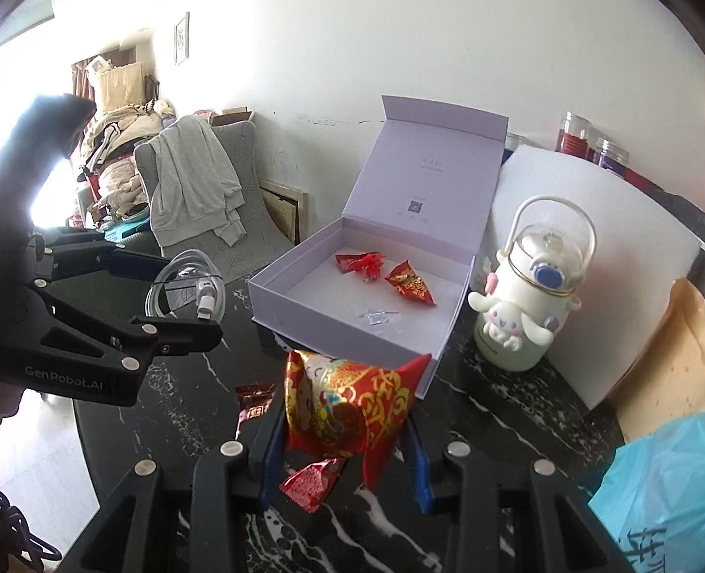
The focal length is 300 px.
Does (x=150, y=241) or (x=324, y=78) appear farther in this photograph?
(x=150, y=241)

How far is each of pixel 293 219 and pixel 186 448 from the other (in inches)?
37.99

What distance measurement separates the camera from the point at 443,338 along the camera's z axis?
348 mm

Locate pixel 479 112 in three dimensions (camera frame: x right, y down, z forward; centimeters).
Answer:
(20.9, -29.0, 40.0)

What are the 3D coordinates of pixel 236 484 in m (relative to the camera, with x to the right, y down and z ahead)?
(-0.030, 0.051, 0.061)

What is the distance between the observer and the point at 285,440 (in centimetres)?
8.8

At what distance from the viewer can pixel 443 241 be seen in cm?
42.5

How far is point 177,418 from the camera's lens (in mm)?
238

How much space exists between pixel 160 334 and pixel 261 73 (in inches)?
47.69

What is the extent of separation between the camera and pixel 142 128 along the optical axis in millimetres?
1618

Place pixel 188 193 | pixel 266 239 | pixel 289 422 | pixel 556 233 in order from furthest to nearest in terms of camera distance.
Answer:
pixel 266 239
pixel 188 193
pixel 556 233
pixel 289 422

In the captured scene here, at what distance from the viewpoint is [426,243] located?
0.44 m

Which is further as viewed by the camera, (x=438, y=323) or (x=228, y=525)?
(x=438, y=323)

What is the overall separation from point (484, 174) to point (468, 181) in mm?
31

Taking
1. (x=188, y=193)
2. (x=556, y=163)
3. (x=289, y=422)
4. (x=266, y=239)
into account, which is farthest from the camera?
(x=266, y=239)

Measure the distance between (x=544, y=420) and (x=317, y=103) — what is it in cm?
96.1

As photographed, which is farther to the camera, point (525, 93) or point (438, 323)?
point (525, 93)

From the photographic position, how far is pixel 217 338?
0.15m

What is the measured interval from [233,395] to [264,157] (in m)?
1.09

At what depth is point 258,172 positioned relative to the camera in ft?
3.91

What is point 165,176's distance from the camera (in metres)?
0.76

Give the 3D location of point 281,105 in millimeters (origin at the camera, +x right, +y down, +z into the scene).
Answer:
(-247, -662, 919)

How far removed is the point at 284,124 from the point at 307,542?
113.0 cm
